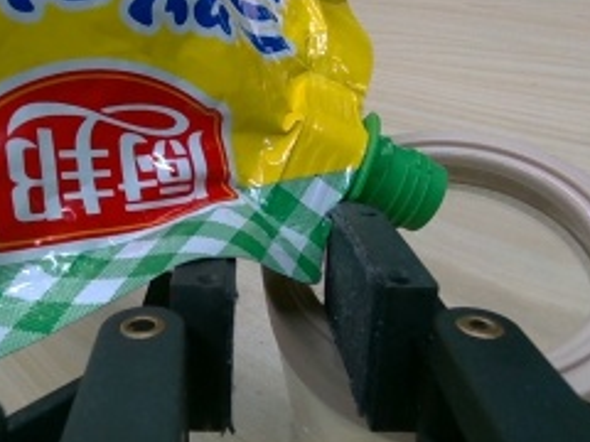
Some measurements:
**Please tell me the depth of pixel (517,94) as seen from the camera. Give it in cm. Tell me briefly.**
Pixel (517,94) has a depth from the camera of 31.9 centimetres.

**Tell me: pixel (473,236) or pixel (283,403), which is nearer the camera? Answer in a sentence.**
Pixel (473,236) and pixel (283,403) differ in depth, and the closer of them is pixel (283,403).

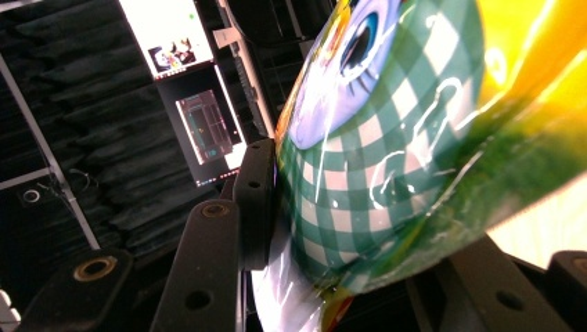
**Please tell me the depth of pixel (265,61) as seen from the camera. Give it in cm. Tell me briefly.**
Pixel (265,61) has a depth from the camera of 165.6 centimetres.

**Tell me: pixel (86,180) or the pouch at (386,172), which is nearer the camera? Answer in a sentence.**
Pixel (86,180) and the pouch at (386,172) differ in depth, and the closer of them is the pouch at (386,172).

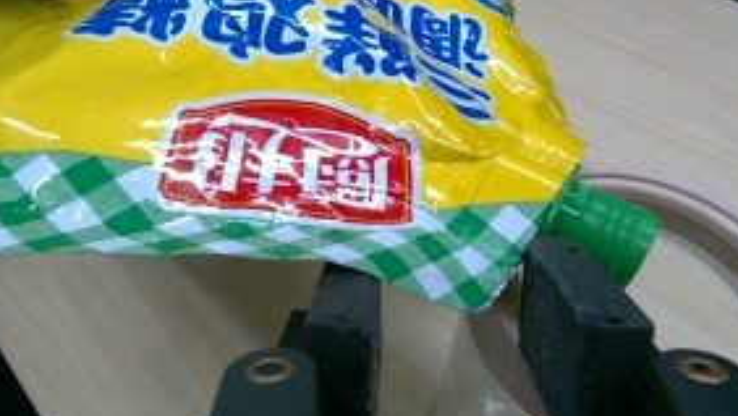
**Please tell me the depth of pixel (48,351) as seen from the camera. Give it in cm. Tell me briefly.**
Pixel (48,351) has a depth from the camera of 21.5 centimetres.

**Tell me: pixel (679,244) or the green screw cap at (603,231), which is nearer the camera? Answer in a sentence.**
Pixel (679,244) and the green screw cap at (603,231) differ in depth, and the closer of them is the green screw cap at (603,231).

